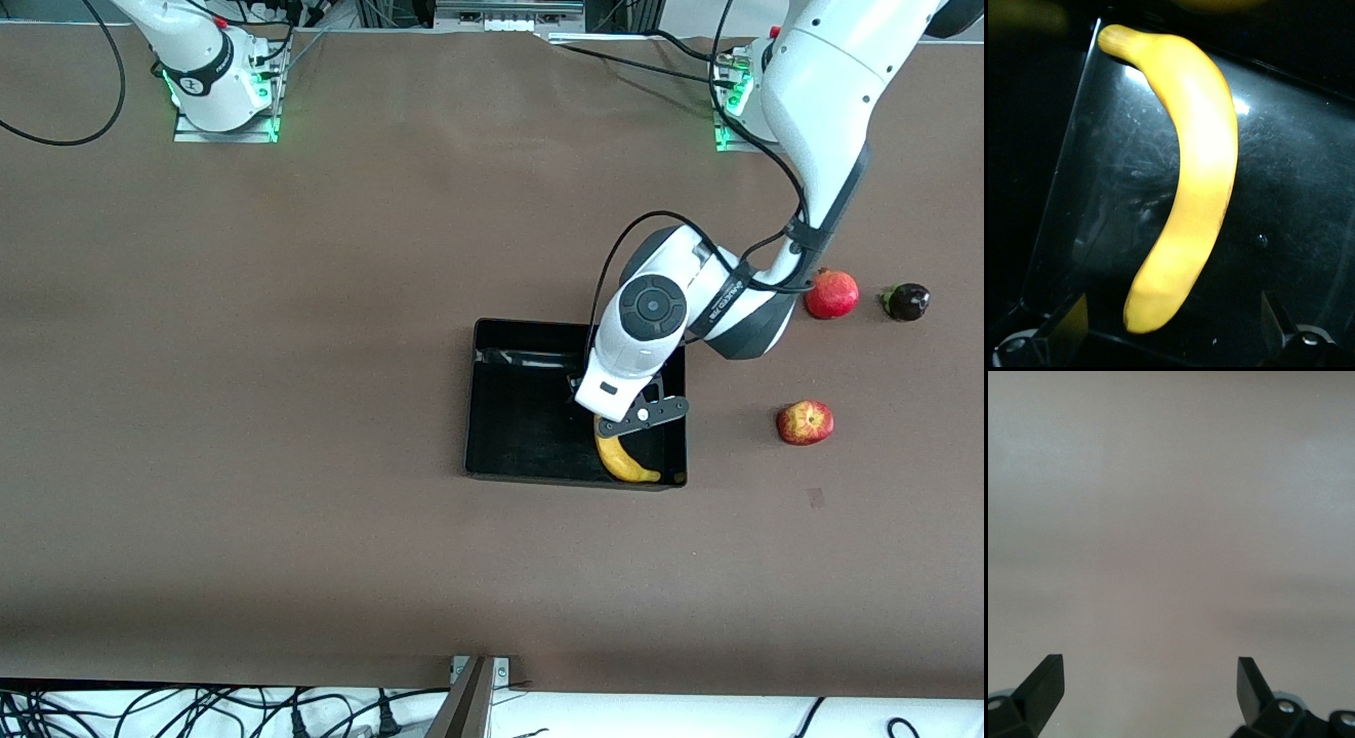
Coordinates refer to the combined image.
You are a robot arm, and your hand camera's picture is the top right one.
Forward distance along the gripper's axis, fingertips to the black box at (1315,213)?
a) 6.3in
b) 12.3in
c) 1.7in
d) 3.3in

c)

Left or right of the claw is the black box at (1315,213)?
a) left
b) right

b)

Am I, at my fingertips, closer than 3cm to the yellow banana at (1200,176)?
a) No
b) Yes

a)

